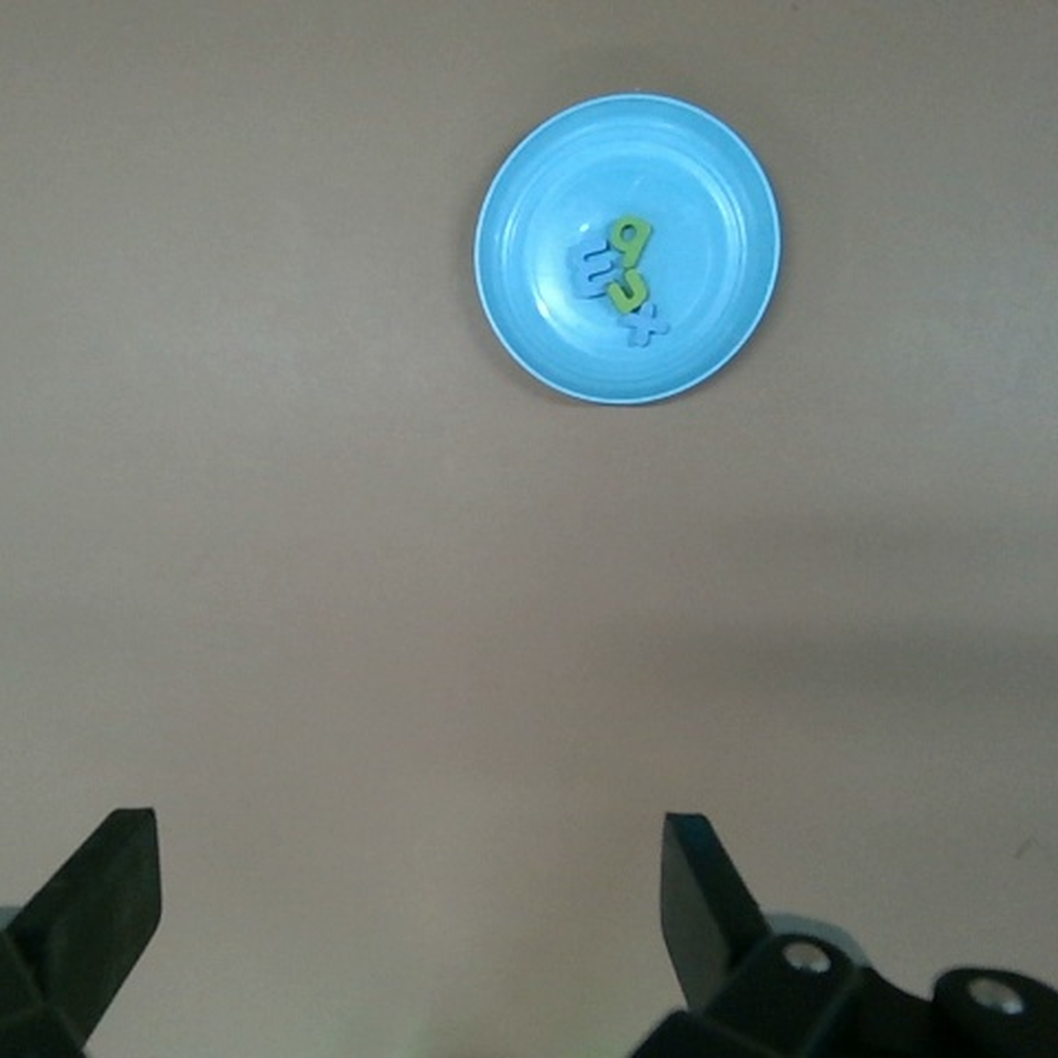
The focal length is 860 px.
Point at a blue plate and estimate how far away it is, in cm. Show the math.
Pixel: (629, 219)
Endpoints: (627, 95), (627, 402)
Span in the image = 402 - 95 = 307 px
Physical span: about 19.8 cm
Depth = focal length * physical span / span in the image = 860 * 19.8 / 307 = 55.5 cm
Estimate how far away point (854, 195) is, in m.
0.563
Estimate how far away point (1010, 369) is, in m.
0.565
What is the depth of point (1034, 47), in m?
0.537
